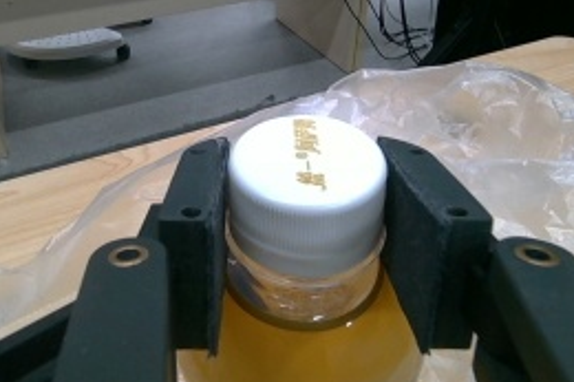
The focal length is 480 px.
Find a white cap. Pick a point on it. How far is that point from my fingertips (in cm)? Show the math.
Where the fingertips would meet: pixel (293, 182), depth: about 11.4 cm
White cap: pixel (307, 171), depth: about 8.1 cm
Forward = object depth - fingertip depth = 8.1 - 11.4 = -3.3 cm
Right of the fingertips: about 0.0 cm
Down from the fingertips: about -0.4 cm
Distance = sqrt(forward^2 + right^2 + down^2) = sqrt((-3.3)^2 + 0.0^2 + (-0.4)^2) = 3.3 cm
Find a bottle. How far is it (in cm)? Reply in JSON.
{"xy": [319, 354], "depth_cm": 7.9}
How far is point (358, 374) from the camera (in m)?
0.079
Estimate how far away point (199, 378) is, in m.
0.089
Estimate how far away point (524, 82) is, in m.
0.205
